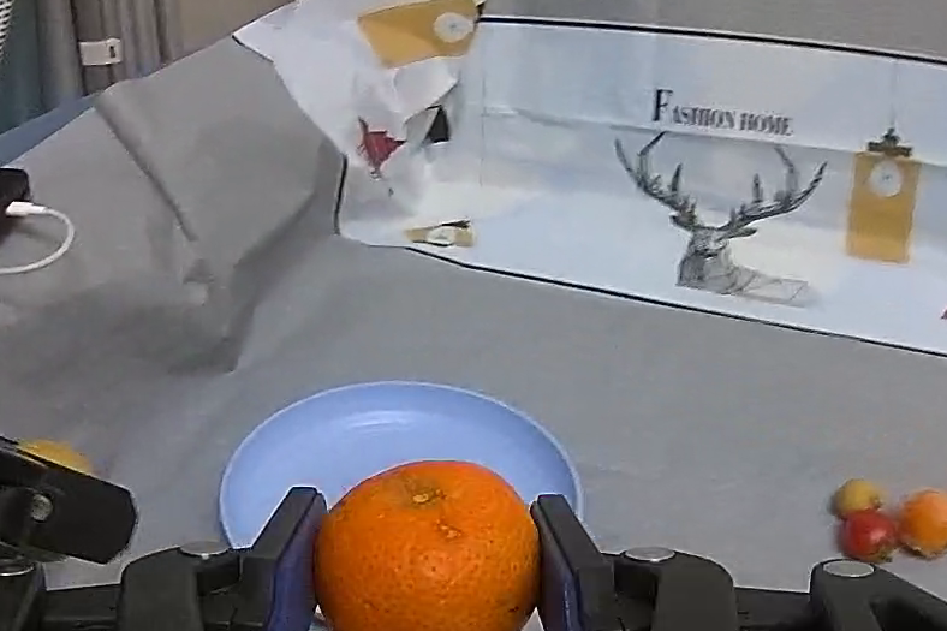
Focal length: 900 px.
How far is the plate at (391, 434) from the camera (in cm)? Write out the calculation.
True size ≈ 18.9 cm
Opposite edges: (222, 474), (553, 436)
Size in pixels = √((553 - 222)² + (474 - 436)²) = 333 px
Depth = focal length × true size / size in pixels = 900 × 18.9 / 333 = 51.1 cm
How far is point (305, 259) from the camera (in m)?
0.699
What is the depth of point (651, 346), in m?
0.636
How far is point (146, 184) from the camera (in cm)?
54.5
